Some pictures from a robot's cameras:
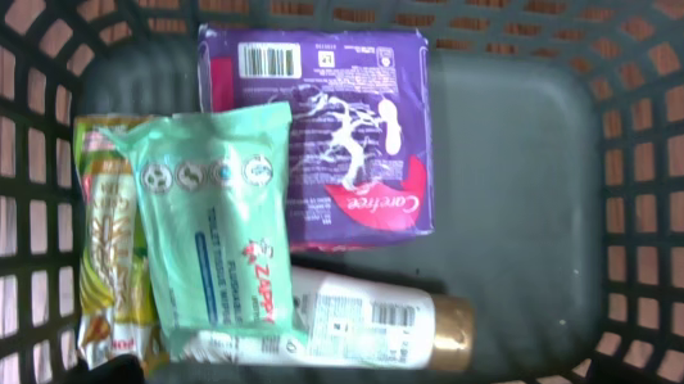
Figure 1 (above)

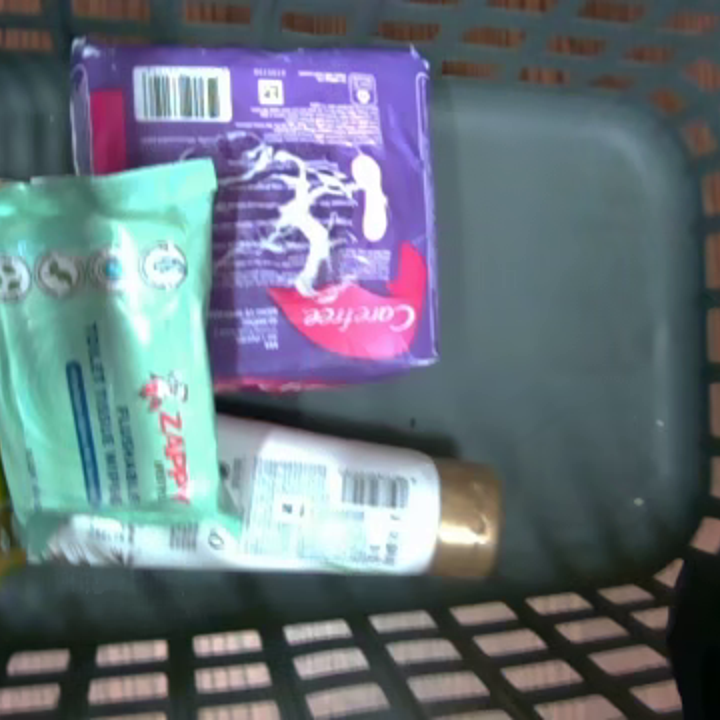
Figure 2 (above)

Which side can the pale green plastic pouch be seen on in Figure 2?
left
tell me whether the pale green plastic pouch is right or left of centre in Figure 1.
left
